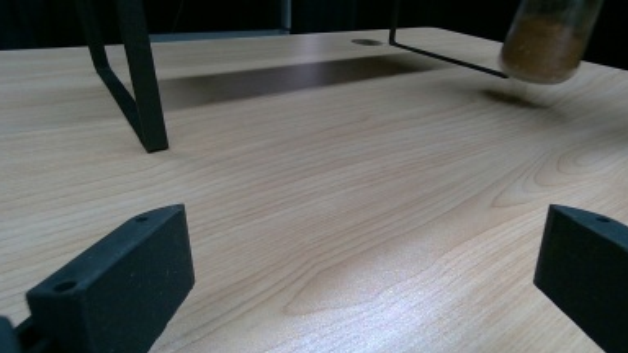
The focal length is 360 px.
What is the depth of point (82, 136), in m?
0.303
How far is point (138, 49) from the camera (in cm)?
24.5
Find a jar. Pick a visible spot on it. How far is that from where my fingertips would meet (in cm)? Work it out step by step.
Where the fingertips would meet: pixel (357, 219), depth: about 11.4 cm
Jar: pixel (547, 40), depth: about 39.1 cm
Ahead = object depth - fingertip depth = 39.1 - 11.4 = 27.7 cm
Right of the fingertips: about 23.5 cm
Down from the fingertips: about -18.1 cm
Total distance = sqrt(ahead^2 + right^2 + down^2) = sqrt(27.7^2 + 23.5^2 + (-18.1)^2) = 40.6 cm
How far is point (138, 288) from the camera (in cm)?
7.0
